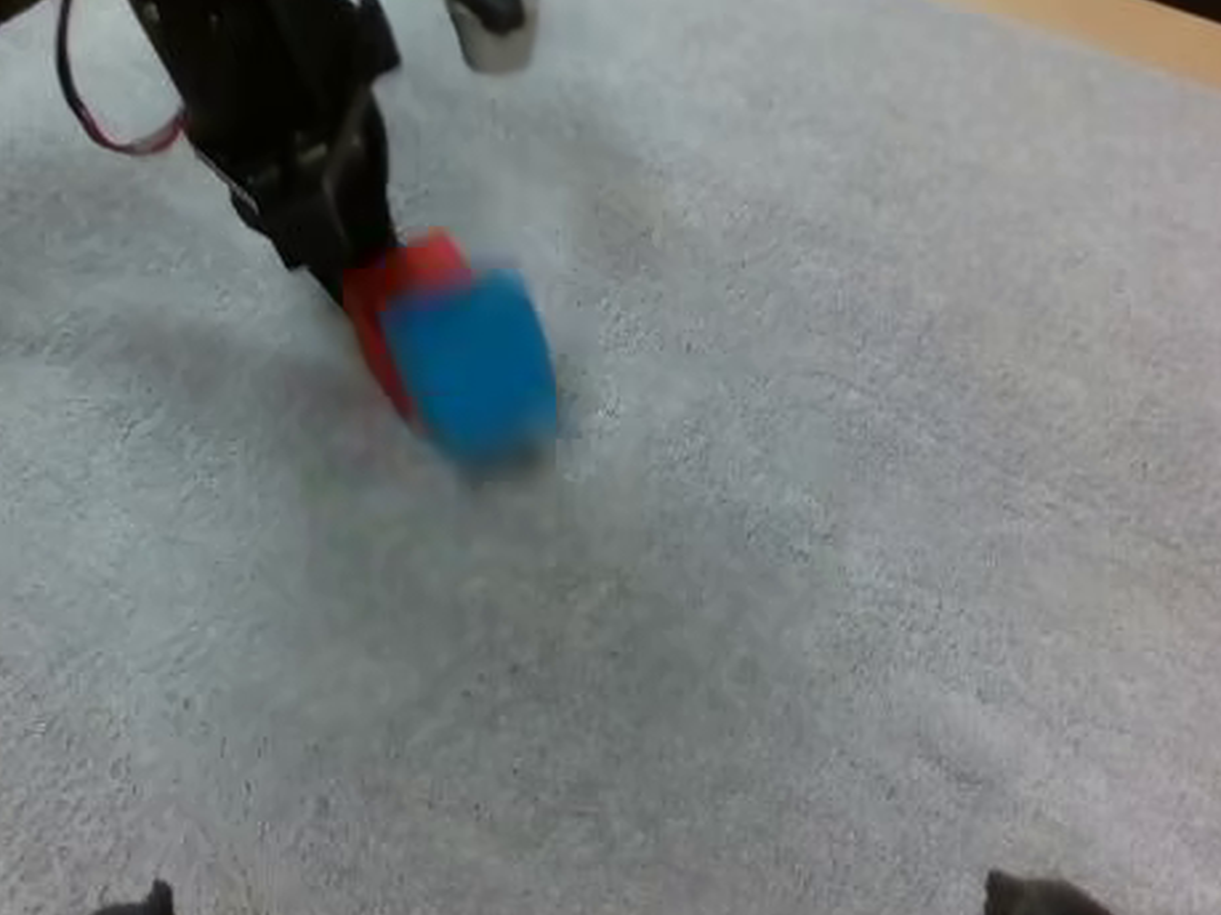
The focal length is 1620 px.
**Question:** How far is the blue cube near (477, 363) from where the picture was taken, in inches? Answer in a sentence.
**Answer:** The camera sees the blue cube near (477, 363) at a depth of 19.1 inches.

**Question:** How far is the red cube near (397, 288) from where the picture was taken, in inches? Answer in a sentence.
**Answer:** The camera sees the red cube near (397, 288) at a depth of 19.9 inches.

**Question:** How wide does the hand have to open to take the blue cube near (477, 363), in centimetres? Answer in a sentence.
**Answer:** The real width of the blue cube near (477, 363) is roughly 4.5 centimetres.

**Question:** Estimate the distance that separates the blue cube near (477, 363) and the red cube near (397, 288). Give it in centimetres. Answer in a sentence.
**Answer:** The estimated distance from the red cube near (397, 288) to the blue cube near (477, 363) is 4.1 centimetres.

